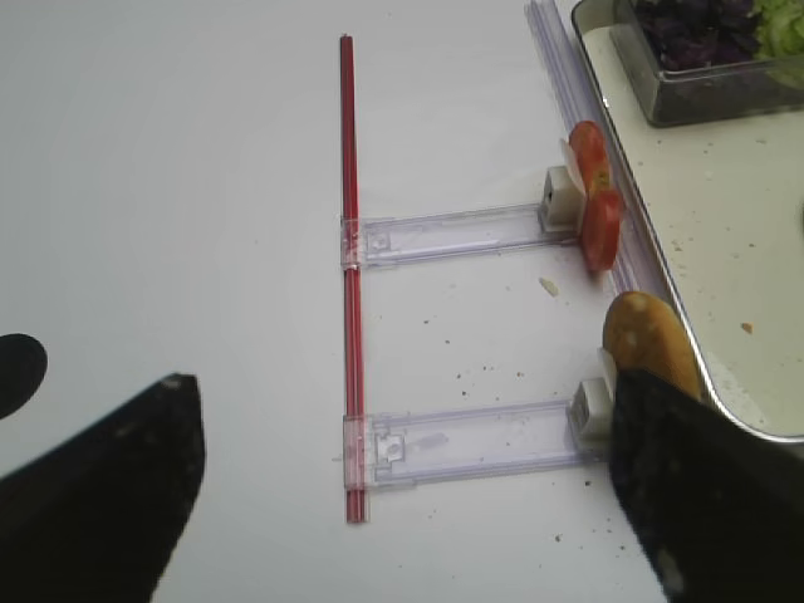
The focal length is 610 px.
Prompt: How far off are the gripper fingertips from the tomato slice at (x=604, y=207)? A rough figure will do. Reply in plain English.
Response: The gap between the jaw tips and the tomato slice at (x=604, y=207) is about 25 cm.

